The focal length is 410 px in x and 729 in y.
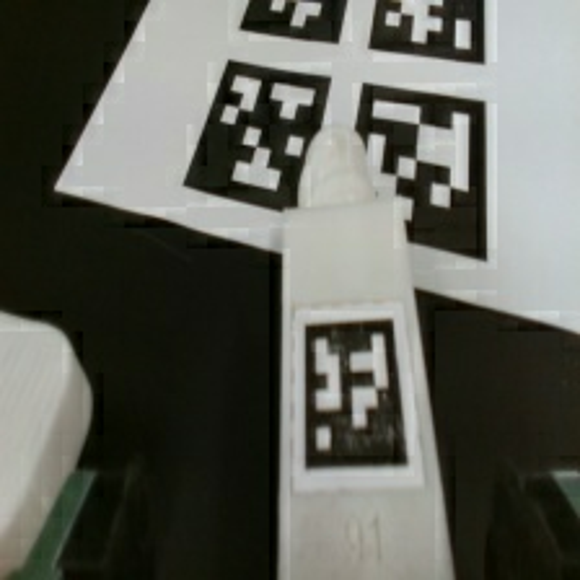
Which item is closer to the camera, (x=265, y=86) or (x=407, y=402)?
(x=407, y=402)

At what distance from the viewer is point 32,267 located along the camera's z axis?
14.7cm

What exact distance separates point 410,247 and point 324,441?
6.7cm

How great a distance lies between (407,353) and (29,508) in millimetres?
87

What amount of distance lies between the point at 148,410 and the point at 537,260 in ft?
0.403

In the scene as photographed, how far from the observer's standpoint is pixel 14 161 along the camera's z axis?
171 mm

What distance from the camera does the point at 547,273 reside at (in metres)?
0.128

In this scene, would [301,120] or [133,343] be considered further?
[301,120]

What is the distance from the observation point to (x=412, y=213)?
0.465 feet

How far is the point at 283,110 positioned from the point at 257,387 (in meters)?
0.075

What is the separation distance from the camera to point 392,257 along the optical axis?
100mm

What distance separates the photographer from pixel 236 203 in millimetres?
151

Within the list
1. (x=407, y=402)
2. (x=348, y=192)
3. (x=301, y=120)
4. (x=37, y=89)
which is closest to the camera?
(x=407, y=402)

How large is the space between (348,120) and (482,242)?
0.057m

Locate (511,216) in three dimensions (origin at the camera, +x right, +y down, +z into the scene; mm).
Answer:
(73, -13, 138)

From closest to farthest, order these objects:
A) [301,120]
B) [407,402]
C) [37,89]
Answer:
[407,402], [301,120], [37,89]

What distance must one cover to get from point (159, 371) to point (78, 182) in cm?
6.8

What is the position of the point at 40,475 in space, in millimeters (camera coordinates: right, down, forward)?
(-59, 25, 95)

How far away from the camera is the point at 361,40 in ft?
0.600

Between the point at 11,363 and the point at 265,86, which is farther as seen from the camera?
the point at 265,86

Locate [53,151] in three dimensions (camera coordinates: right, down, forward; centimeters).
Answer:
(-10.0, -3.1, 17.1)

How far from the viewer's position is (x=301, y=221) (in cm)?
10.7

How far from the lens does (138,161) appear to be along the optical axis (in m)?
0.164
